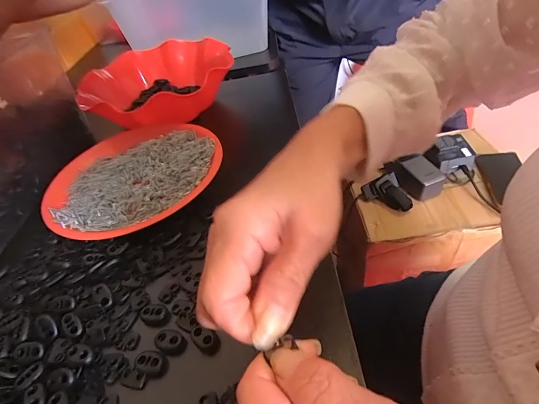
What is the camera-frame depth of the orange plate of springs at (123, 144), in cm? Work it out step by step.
Edges: (42, 218), (220, 144)
True size parallel to the image plane ≈ 21.8 cm
Size in pixels = √((220 − 42)² + (218 − 144)²) = 193 px
Focal length ≈ 330 px
Depth = focal length × true size / size in pixels = 330 × 21.8 / 193 = 37.3 cm
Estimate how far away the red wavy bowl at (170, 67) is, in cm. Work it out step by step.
Edges: (79, 84), (231, 66)
True size parallel to the image plane ≈ 23.2 cm
Size in pixels = √((231 − 79)² + (84 − 66)²) = 153 px
Depth = focal length × true size / size in pixels = 330 × 23.2 / 153 = 50.0 cm
